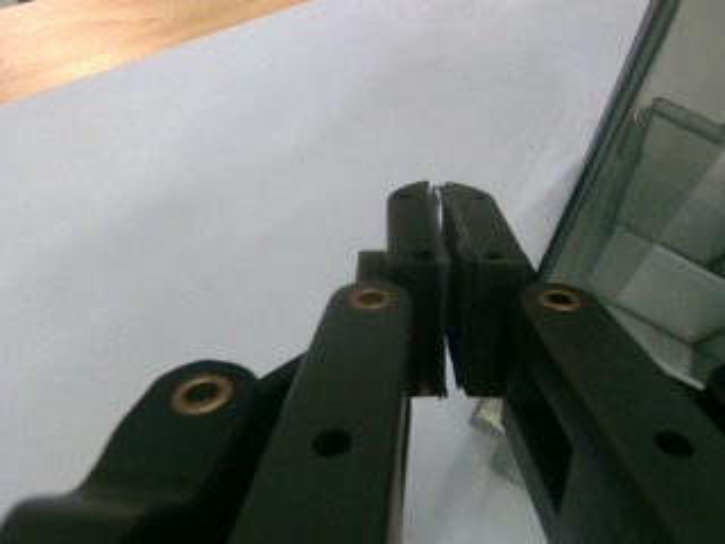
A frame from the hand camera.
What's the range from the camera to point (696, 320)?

19.8 cm

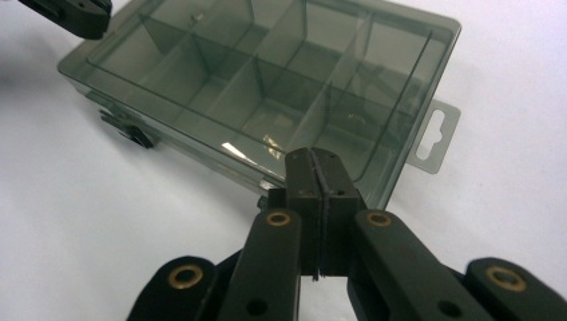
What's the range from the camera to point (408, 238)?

6.5 cm

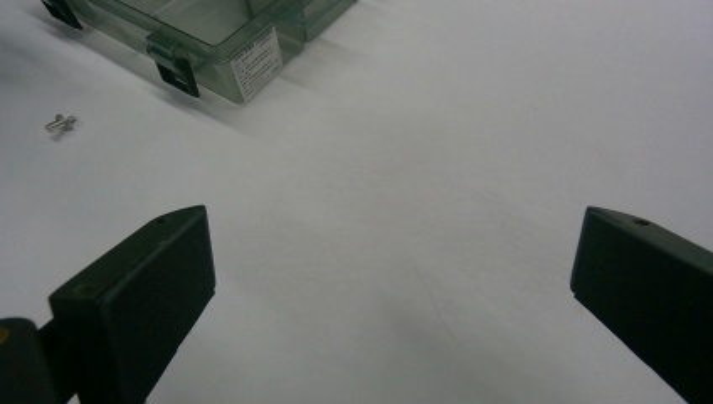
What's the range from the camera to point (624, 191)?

17.8 cm

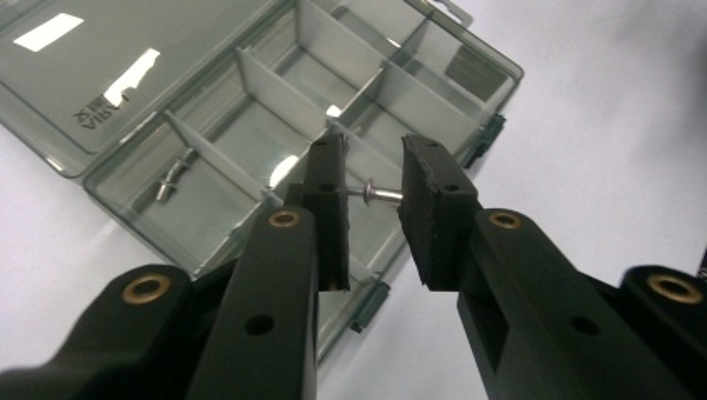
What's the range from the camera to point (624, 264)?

23.0 cm

